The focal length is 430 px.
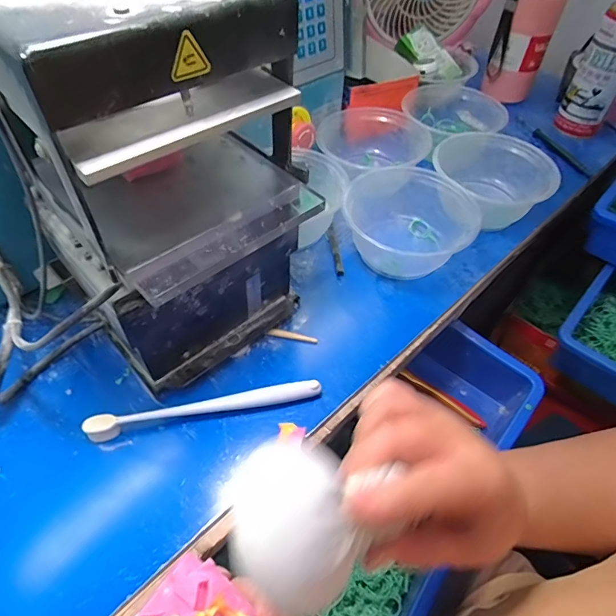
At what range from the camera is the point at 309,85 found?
0.498 metres

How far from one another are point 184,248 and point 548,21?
2.065ft

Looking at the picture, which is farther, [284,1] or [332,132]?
[332,132]

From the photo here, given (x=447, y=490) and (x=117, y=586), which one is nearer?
(x=447, y=490)

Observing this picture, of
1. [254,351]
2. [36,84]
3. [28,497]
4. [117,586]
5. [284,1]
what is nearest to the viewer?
[36,84]

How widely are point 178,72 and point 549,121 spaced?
627mm

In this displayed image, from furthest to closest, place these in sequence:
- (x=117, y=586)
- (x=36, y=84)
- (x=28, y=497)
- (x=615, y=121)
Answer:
(x=615, y=121)
(x=28, y=497)
(x=117, y=586)
(x=36, y=84)

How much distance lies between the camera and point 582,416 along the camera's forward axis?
68.6 centimetres

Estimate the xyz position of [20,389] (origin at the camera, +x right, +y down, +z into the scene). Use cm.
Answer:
(-23.8, 6.8, 35.7)

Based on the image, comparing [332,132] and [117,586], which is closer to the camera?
[117,586]

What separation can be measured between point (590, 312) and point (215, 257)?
60.5 cm

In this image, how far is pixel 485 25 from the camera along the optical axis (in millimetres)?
689

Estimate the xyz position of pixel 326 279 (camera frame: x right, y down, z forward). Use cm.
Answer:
(1.9, -3.0, 45.1)

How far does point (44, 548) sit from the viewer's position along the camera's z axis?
291mm

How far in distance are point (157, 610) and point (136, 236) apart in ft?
0.652

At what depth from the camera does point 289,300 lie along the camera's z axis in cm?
41.3

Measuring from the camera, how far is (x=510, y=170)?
1.746 feet

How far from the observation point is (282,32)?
23.1 centimetres

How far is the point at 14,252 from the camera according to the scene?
36.9cm

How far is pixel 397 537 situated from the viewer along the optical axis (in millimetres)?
190

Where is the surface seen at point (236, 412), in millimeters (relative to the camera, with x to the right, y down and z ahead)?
(-58, 85, 350)

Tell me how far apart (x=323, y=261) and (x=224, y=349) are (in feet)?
0.506

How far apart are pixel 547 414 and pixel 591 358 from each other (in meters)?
0.251
